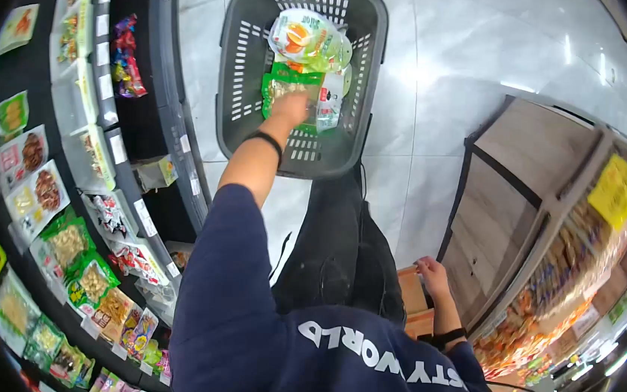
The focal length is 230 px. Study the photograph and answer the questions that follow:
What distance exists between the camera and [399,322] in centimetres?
47.3

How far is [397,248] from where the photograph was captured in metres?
1.385

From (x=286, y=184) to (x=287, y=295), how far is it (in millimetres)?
798

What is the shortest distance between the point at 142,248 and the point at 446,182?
150.1 centimetres

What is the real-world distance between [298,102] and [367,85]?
16.8cm

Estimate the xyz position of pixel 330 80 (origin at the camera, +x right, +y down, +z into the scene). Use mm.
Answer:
(55, -375, 687)

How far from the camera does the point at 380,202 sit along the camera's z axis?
47.40 inches

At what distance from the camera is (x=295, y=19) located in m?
0.534

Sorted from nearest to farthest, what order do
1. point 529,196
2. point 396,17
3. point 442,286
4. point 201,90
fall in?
point 442,286 → point 529,196 → point 396,17 → point 201,90

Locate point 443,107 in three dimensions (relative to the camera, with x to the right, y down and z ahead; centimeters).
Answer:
(60.4, -40.5, 89.2)

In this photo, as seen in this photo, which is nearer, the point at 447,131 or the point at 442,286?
the point at 442,286

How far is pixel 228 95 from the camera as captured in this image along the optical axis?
0.535 meters

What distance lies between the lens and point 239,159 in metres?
0.313

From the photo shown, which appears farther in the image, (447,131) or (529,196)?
(447,131)

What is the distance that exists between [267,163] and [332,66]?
19.95 inches

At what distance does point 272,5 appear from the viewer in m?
0.483

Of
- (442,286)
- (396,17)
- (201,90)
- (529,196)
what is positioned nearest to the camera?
(442,286)

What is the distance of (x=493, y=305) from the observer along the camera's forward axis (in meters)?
0.640

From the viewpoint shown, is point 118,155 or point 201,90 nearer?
point 118,155

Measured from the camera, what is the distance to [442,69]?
0.799 metres

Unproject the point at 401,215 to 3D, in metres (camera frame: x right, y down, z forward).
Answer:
(0.495, 0.116, 1.241)

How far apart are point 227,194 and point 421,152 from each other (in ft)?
3.328

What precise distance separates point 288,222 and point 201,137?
0.682m
